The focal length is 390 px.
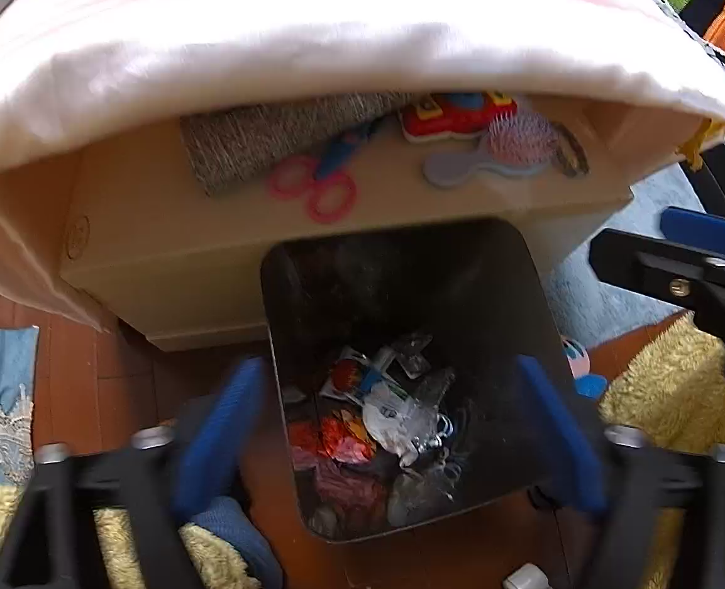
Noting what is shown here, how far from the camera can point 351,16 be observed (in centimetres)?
11.2

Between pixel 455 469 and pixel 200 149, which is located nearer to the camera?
pixel 200 149

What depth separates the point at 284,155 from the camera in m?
0.25

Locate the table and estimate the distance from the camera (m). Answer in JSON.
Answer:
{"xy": [234, 226], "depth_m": 0.249}

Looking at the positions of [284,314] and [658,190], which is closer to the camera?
[284,314]

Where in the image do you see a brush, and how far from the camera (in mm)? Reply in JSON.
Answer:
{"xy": [491, 153], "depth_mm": 287}

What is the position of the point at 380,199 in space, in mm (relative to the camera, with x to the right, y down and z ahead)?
(12, -67, 267)

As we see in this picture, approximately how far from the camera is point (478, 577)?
369mm

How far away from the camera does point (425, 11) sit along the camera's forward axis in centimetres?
11.7

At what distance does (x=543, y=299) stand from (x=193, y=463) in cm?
24.9

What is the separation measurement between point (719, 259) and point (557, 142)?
0.891 feet

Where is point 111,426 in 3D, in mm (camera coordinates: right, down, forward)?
(-320, 174, 398)

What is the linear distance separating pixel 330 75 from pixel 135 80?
0.07m

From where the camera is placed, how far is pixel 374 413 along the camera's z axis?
1.357 ft

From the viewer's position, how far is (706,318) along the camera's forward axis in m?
0.07

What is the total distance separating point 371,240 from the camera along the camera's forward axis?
279mm

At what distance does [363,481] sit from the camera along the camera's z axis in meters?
0.39

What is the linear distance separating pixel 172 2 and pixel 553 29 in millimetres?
162

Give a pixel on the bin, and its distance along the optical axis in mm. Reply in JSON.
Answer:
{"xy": [404, 387], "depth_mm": 429}

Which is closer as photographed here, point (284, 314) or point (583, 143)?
point (284, 314)
